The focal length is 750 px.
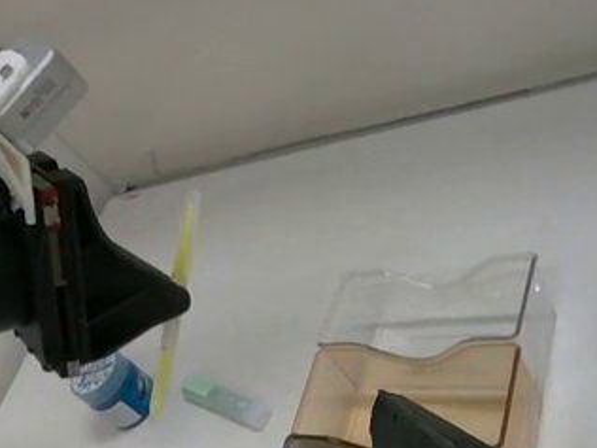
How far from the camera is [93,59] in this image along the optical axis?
0.960 meters

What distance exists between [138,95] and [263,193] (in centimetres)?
22.5

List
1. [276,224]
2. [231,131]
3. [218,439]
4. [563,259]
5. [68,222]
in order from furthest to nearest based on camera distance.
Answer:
[231,131] → [276,224] → [218,439] → [563,259] → [68,222]

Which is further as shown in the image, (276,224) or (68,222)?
(276,224)

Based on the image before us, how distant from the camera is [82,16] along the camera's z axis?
907mm

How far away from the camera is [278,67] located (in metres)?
0.883

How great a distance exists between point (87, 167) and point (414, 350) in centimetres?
68.3

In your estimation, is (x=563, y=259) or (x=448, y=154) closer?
(x=563, y=259)

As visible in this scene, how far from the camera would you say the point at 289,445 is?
54.9 cm

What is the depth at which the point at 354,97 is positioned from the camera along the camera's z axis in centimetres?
88.7

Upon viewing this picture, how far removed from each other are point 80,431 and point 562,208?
0.531 metres

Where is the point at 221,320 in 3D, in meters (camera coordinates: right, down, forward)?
(-0.082, 0.103, 0.793)

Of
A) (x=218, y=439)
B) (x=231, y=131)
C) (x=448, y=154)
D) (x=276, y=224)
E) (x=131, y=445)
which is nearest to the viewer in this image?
(x=218, y=439)

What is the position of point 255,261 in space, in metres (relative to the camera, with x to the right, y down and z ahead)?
(-0.048, 0.042, 0.831)

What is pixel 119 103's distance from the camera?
1.010 m

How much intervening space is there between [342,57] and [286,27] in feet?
0.227

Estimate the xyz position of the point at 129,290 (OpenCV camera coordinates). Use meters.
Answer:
(-0.089, 0.035, 0.386)

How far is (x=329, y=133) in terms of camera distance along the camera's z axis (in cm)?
94.4

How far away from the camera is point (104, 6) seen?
0.883 metres

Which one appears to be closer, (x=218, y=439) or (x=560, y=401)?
(x=560, y=401)

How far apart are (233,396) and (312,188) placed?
0.904 ft

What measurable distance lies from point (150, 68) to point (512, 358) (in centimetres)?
60.4

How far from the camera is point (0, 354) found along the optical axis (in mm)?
965
